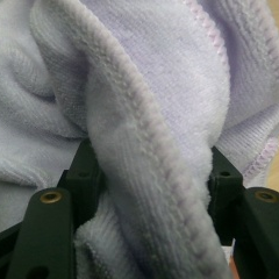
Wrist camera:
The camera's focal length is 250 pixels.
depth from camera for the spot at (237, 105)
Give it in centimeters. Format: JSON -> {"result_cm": 9.1}
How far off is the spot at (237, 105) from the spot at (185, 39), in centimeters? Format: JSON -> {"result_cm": 3.2}
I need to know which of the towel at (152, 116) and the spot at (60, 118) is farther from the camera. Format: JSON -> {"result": "spot at (60, 118)"}
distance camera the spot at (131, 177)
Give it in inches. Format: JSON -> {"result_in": 2.6}
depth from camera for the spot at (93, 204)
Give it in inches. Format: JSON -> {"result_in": 2.9}
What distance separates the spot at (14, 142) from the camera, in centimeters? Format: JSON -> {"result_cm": 9.0}
